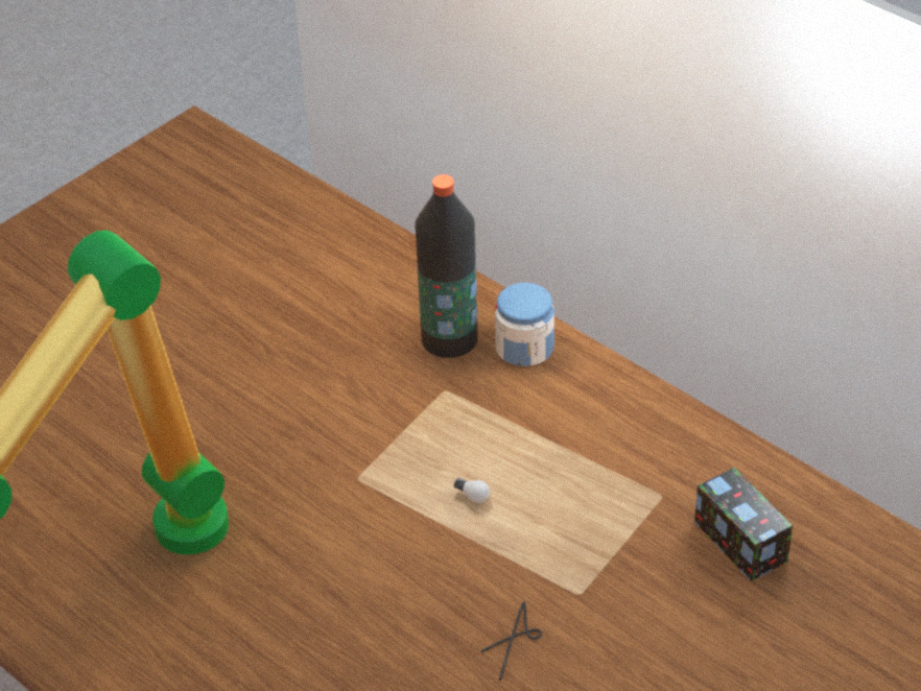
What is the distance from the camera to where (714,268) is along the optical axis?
10.353 ft

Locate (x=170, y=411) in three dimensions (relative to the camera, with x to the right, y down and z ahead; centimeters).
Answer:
(-37.8, 8.6, 254.7)

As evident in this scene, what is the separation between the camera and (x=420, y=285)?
2.923m

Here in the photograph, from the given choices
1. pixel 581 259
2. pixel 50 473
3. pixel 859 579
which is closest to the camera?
pixel 859 579

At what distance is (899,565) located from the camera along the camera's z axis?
267.6 centimetres

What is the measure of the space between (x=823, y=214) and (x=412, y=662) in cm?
92.5

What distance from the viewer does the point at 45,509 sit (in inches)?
109.90

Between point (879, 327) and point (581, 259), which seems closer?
point (879, 327)

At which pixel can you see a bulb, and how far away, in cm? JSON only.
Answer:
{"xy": [473, 489], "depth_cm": 275.8}

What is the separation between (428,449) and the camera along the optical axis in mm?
2856

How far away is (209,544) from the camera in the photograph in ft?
8.914

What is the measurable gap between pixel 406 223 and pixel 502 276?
244 millimetres

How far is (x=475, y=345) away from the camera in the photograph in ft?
9.882

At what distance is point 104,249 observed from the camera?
2367 millimetres

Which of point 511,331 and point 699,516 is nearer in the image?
point 699,516

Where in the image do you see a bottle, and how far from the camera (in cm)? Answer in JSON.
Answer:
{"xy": [446, 273], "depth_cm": 287.5}

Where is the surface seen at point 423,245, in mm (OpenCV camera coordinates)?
(-54, -146, 2855)

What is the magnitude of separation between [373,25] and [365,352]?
722 mm

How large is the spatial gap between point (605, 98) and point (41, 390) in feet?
3.895
